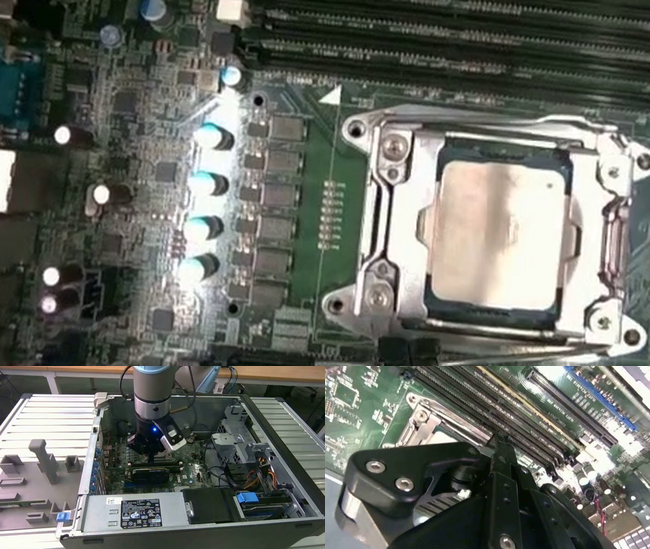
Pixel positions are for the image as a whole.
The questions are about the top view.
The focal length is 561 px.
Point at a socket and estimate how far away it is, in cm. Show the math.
Position in the image: (514, 335)
Edge pixels: (362, 223), (627, 242)
Apparent span = √((627 - 362)² + (242 - 223)²) = 266 px
True span ≈ 8.3 cm
Distance from the camera = focal length × true span / apparent span = 561 × 8.3 / 266 = 17.5 cm
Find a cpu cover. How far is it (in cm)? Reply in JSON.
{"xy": [395, 211], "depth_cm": 17.2}
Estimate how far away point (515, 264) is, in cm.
17.0
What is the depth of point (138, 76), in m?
0.179
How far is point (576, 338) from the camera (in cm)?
17.3
